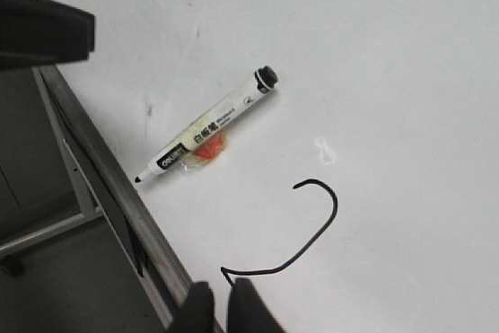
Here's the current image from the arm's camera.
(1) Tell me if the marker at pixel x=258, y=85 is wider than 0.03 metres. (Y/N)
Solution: N
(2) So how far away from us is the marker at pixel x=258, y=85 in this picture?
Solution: 27.8 centimetres
